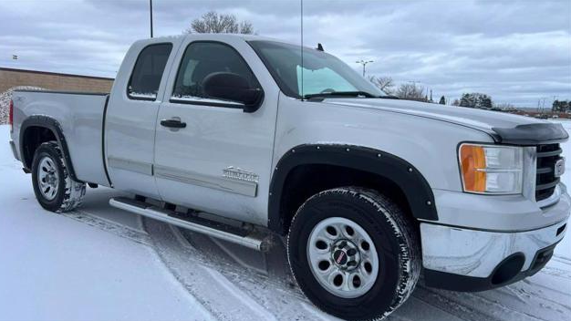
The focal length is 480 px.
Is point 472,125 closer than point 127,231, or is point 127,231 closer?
point 472,125

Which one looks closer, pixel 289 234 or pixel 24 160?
pixel 289 234

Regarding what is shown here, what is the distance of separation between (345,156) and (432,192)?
1.92ft

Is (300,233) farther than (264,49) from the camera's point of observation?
No

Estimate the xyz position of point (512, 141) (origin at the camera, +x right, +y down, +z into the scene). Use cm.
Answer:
(125, -10, 266)

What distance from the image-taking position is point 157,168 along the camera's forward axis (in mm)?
4146

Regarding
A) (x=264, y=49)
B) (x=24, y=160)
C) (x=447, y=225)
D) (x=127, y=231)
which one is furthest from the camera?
(x=24, y=160)

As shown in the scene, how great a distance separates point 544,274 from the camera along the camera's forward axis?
4.14 meters

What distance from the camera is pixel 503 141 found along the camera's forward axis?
8.67ft

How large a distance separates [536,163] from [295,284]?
1875 millimetres

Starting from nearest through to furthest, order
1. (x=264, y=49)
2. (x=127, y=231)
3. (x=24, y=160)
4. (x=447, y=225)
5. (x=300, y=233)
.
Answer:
(x=447, y=225) → (x=300, y=233) → (x=264, y=49) → (x=127, y=231) → (x=24, y=160)

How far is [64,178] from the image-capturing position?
5275mm

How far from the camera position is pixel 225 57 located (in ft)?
12.9

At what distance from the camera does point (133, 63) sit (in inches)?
183

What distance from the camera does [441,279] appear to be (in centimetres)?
278

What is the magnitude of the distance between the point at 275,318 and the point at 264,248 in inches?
23.4

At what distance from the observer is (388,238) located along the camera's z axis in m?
2.82

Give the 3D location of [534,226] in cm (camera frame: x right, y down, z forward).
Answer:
(140, 37, 272)

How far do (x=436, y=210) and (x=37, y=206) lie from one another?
16.1ft

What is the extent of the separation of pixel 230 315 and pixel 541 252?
1.94 meters

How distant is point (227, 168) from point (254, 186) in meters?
0.28

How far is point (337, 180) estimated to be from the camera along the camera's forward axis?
135 inches

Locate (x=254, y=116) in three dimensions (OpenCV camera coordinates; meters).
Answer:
(-0.23, -0.32, 3.50)
